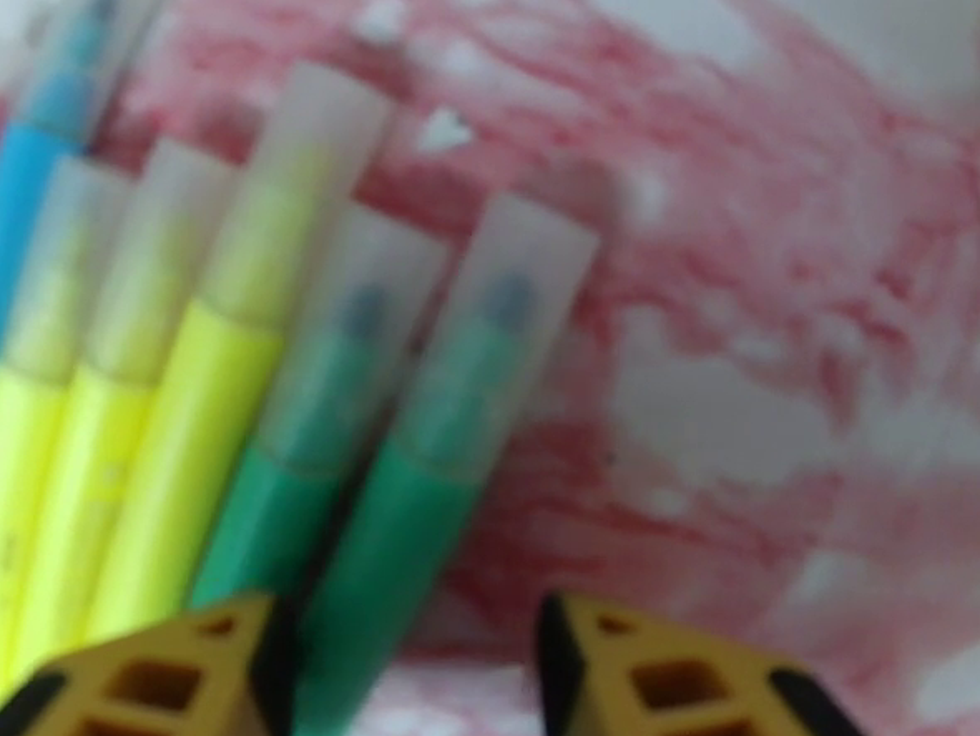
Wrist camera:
Aligning the TCP with the frosted translucent pen caps near (x=323, y=142) requires a shift to the left.
Pointing the TCP at the outermost green pen near (x=411, y=509) means moving it in the image up.
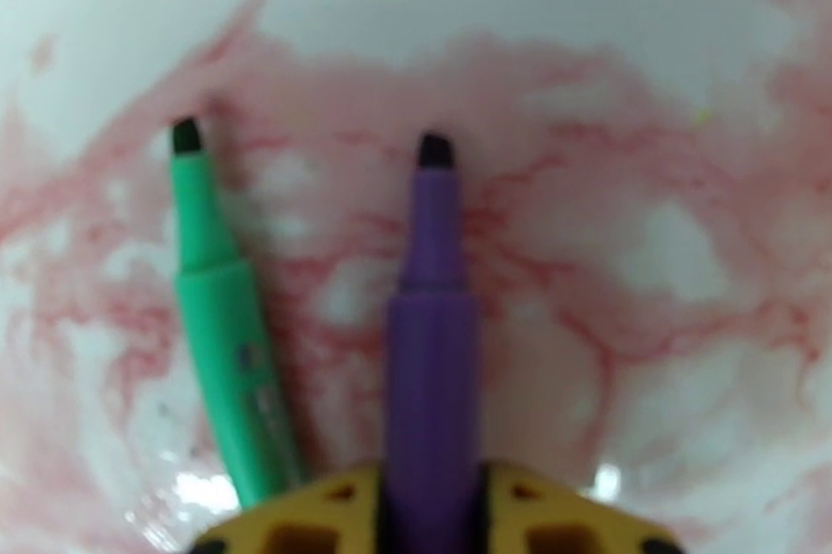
Pointing the TCP at the held pen near (x=431, y=342) means moving it in the image up.
